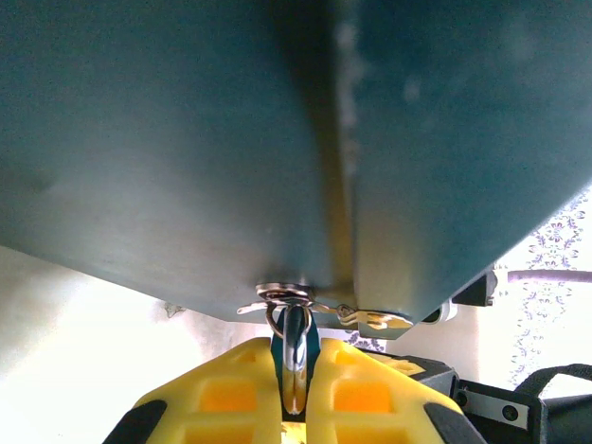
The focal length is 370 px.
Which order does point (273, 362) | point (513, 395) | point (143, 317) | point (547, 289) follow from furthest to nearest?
point (547, 289) > point (513, 395) > point (143, 317) > point (273, 362)

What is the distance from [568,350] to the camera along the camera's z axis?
57.6cm

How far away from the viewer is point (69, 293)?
9.5 centimetres

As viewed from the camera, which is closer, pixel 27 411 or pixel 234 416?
pixel 234 416

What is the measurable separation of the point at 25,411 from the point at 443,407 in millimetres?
93

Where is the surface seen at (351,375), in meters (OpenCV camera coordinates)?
(0.011, 0.030, 0.073)

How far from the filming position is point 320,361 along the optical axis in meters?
0.079

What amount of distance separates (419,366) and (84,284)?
13.9 centimetres

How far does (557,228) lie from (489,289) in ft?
1.617

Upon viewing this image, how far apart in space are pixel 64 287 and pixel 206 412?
0.057 metres

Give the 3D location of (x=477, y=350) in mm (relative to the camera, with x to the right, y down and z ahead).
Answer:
(294, 208, 600)

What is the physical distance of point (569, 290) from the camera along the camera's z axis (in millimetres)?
570

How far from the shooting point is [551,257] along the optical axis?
57.2cm

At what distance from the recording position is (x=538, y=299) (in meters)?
0.580

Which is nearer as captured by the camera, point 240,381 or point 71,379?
point 240,381

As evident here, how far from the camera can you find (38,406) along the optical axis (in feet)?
0.291

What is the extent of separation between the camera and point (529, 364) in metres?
0.588

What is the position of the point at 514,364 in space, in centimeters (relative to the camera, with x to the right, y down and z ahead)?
(35.0, 22.9, 59.2)

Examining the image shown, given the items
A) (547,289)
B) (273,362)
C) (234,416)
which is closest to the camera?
(234,416)

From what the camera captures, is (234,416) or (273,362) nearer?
(234,416)

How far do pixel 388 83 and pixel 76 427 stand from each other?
12.0cm

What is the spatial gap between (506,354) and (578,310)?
12.6cm

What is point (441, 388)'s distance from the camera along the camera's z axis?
0.145 m
